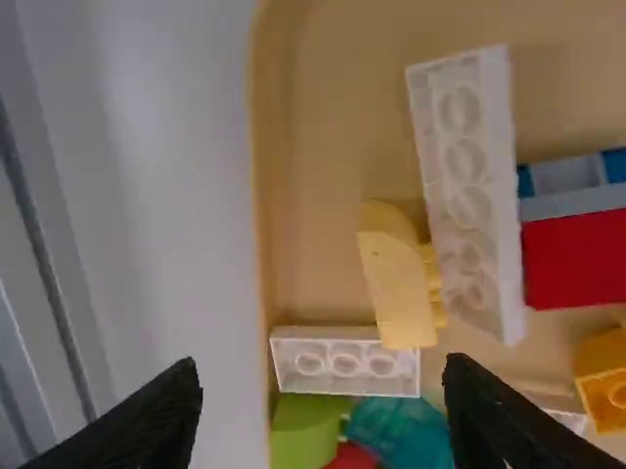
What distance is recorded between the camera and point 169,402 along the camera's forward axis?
0.249 ft

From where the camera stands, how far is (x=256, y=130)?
14.2 cm

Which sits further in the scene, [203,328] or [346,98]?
[203,328]

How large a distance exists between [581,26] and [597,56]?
1.1 centimetres

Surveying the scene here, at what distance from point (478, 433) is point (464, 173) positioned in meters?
0.080

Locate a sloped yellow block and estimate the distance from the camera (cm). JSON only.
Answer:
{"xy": [397, 293], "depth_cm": 13.3}

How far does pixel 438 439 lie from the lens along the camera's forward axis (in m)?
0.182

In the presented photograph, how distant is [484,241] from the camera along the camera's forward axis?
0.129 metres

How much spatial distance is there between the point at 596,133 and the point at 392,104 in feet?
0.231

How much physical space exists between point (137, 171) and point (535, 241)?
0.507 feet

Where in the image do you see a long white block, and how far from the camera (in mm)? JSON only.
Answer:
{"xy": [470, 194], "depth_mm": 128}

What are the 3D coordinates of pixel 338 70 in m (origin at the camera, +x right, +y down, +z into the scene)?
(0.006, -0.059, 0.133)

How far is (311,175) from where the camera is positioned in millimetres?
150

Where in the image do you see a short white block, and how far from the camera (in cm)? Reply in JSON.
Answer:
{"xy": [343, 361], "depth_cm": 17.0}

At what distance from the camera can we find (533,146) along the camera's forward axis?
13.5cm

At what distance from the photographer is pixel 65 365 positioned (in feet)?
0.623

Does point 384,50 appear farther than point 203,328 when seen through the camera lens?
No

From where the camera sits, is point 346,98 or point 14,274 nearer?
point 346,98

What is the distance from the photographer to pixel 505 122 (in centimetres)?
10.8

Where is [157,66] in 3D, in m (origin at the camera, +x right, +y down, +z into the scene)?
(-0.062, -0.065, 0.143)
